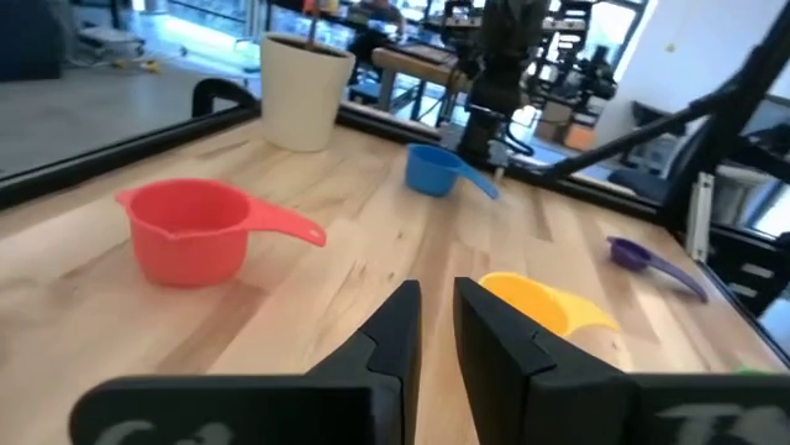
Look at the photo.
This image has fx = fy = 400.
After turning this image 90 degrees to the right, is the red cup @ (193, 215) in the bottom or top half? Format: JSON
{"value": "top"}
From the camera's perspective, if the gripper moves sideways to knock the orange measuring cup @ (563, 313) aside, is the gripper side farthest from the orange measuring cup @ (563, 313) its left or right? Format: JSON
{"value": "left"}
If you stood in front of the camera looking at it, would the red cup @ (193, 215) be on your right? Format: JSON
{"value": "yes"}
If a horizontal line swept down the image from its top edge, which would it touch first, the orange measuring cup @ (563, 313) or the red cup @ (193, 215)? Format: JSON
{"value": "the red cup"}
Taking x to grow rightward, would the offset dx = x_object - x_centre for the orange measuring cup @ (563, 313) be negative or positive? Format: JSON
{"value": "positive"}
